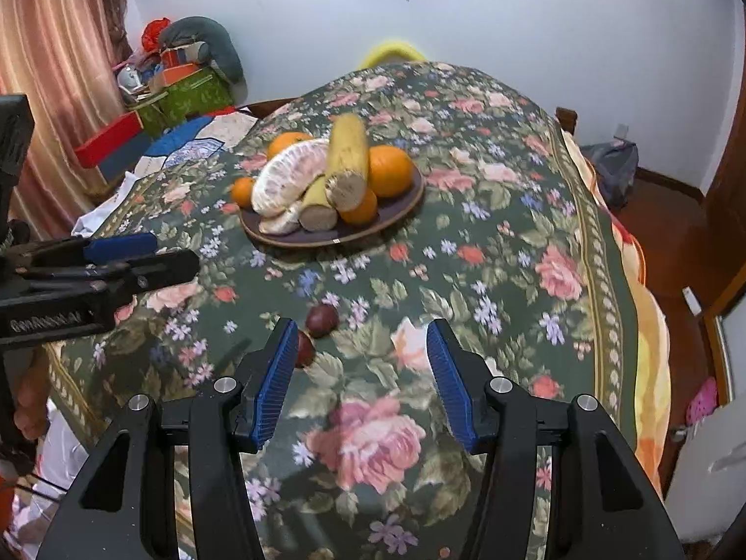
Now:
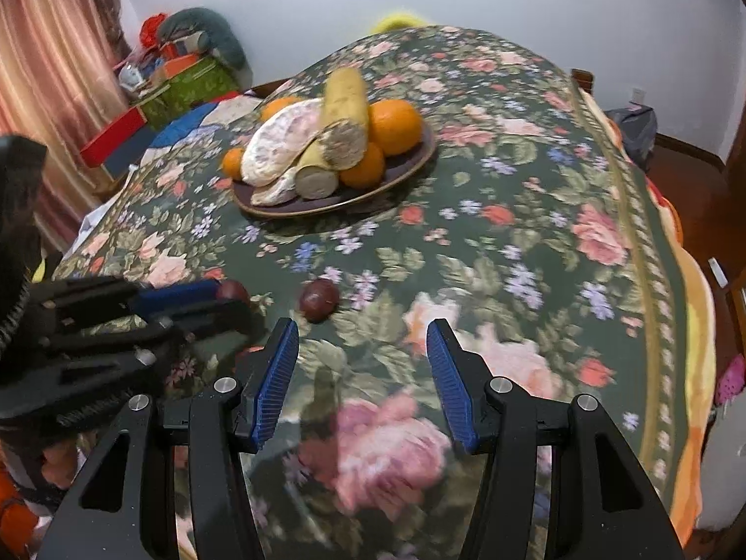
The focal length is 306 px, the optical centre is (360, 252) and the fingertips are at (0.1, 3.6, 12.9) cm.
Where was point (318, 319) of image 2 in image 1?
[320, 335]
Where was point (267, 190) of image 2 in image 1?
[274, 221]
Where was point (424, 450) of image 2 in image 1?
[405, 439]
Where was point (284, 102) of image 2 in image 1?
[290, 138]
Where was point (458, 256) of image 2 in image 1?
[436, 289]
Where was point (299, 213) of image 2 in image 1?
[303, 245]
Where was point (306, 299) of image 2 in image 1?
[311, 319]
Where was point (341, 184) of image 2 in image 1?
[340, 220]
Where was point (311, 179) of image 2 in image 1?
[315, 215]
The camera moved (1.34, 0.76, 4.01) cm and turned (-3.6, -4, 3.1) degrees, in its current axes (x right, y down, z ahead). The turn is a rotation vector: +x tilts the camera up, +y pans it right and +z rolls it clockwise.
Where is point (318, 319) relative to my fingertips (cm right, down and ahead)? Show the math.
Match in image 1: (320, 335)
Lens distortion: small
Corrected for the turn = (320, 335) rotated by (3.6, 4, -3.1) degrees = (346, 316)
Parallax in x = 346 − 318 = 28 px
Pixels from centre = 346 − 360 = -14 px
Depth = (focal length × move right − pixels from centre × move ahead) ÷ parallax = (306 × 1.34 − (-14) × 4.01) ÷ 28 = (410.04 − (-56.14)) ÷ 28 = 466.18 ÷ 28 = 16.6 cm
Right of the camera = (x − centre x) × depth ÷ focal length = (318 − 360) × 16.6 ÷ 306 = -2.3 cm
Down from the camera = (y − centre y) × depth ÷ focal length = (319 − 252) × 16.6 ÷ 306 = 3.6 cm
Offset = (right, down, depth) − fingertips = (-2.3, 3.6, 16.6) − (0.1, 3.6, 12.9) = (-2.4, 0.0, 3.7) cm
Between the fingers? no
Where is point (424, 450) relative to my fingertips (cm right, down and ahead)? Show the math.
Match in image 1: (405, 439)
Lens distortion: large, but it mostly cancels out here
Corrected for the turn = (405, 439) rotated by (3.6, 4, -3.1) degrees = (434, 413)
Parallax in y = 413 − 450 = -37 px
Pixels from centre = 413 − 252 = 161 px
Depth = (focal length × move down − pixels from centre × move ahead) ÷ parallax = (306 × 0.76 − 161 × 4.01) ÷ (-37) = (232.56 − 645.61) ÷ (-37) = -413.05 ÷ (-37) = 11.2 cm
Right of the camera ≈ 2.8 cm
Down from the camera ≈ 8.7 cm
Offset = (right, down, depth) − fingertips = (2.8, 8.7, 11.2) − (0.1, 3.6, 12.9) = (2.7, 5.1, -1.7) cm
Between the fingers? no
